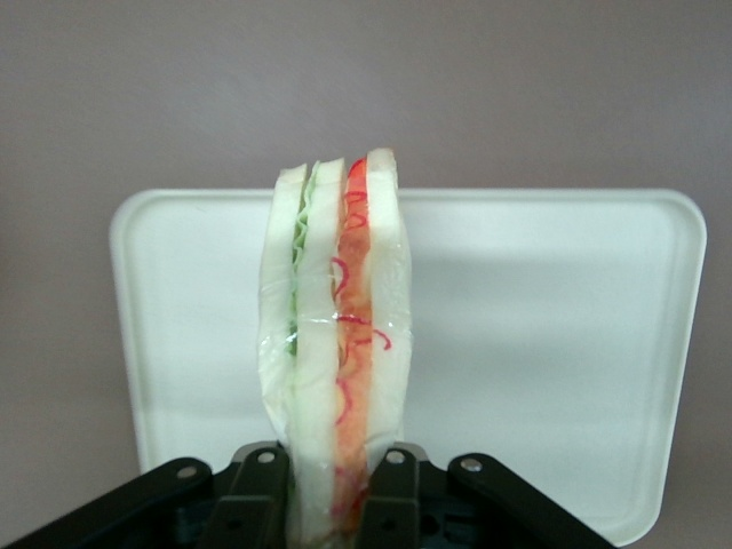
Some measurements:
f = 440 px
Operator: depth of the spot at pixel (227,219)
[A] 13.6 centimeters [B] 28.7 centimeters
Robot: [B]
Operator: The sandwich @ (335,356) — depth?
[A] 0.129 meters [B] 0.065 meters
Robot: [A]
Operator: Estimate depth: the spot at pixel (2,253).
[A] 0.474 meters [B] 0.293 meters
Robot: [B]
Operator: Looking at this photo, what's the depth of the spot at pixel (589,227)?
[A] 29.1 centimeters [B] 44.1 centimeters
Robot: [A]
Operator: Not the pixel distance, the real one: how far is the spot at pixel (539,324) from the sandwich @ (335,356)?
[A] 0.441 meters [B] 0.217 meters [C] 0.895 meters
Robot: [B]
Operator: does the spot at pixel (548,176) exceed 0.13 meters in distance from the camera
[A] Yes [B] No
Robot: [A]
